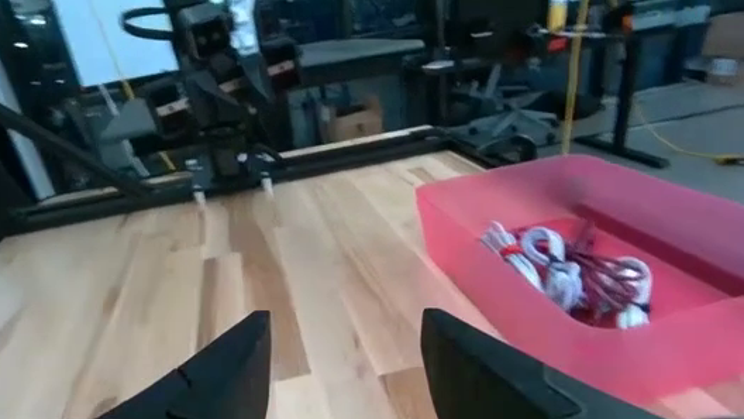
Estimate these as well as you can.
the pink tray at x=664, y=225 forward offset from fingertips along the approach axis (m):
0.281
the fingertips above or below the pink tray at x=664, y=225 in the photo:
below
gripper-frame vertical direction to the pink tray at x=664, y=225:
down
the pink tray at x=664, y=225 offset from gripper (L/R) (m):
0.299 to the right
